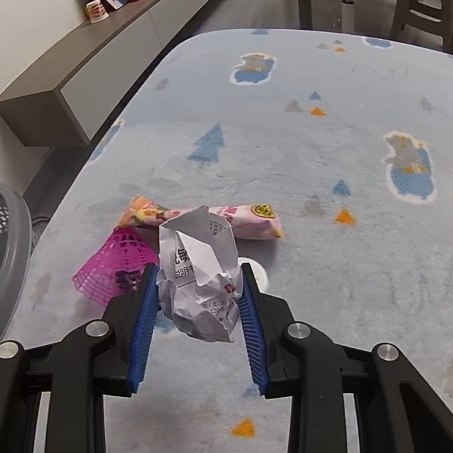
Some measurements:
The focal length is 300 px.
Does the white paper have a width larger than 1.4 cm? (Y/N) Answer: Y
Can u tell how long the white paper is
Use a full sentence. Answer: The longest measurement of the white paper is around 5.3 cm.
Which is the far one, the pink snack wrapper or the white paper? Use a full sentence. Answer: Of the pair the pink snack wrapper and the white paper, the one farther out is the pink snack wrapper.
